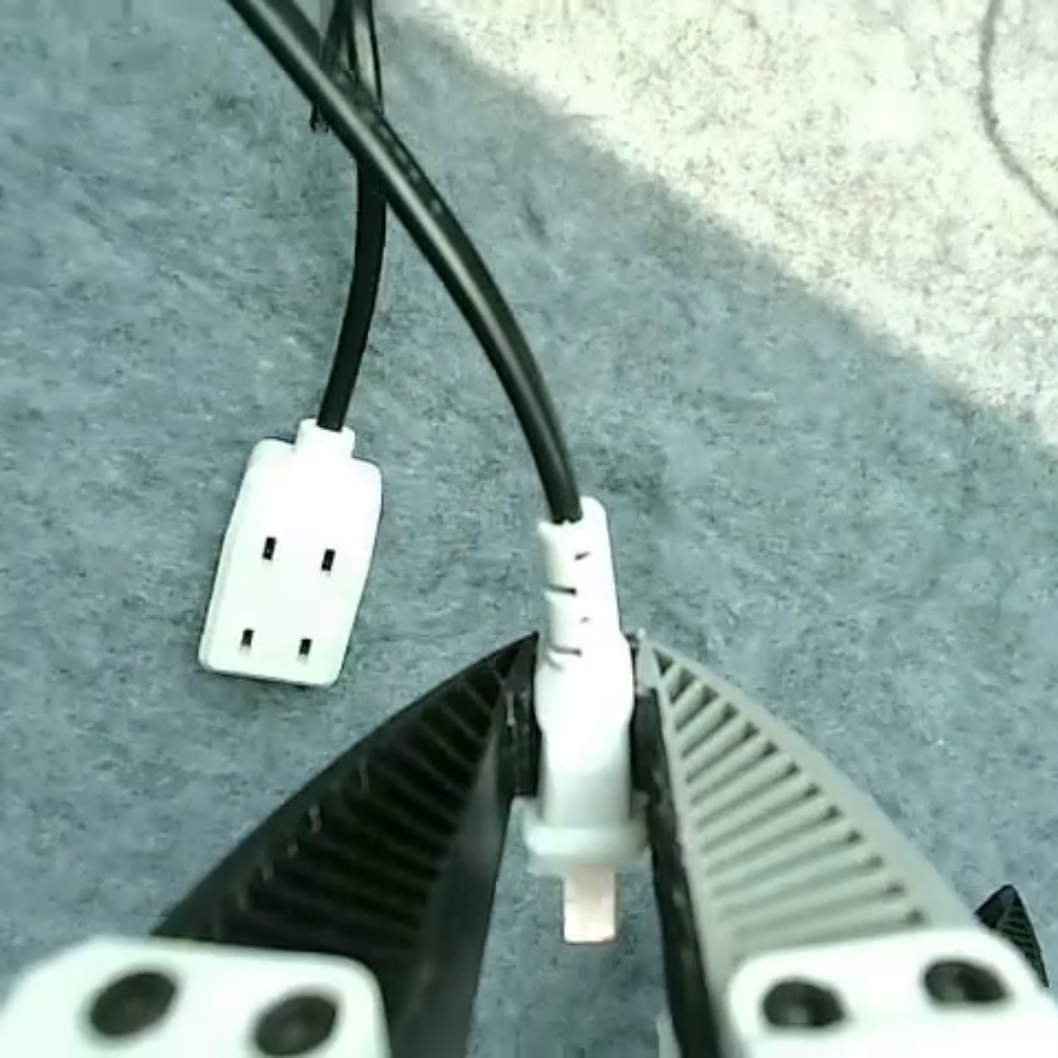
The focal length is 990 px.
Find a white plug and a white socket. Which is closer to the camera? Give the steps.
White plug: at (580, 739), depth: about 11.7 cm
White socket: at (294, 556), depth: about 20.7 cm
Depths: 11.7 < 20.7
Closer: white plug
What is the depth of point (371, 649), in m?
0.240
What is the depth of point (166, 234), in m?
0.207
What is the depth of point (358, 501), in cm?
20.7
